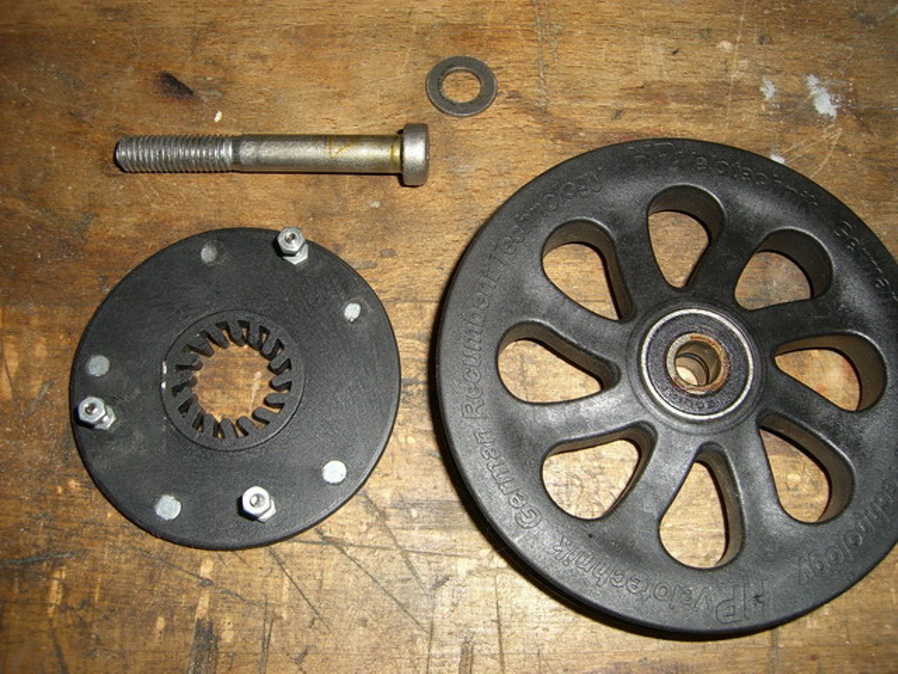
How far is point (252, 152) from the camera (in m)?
0.202
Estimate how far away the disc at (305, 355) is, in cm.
19.8
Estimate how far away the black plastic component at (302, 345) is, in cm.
19.8
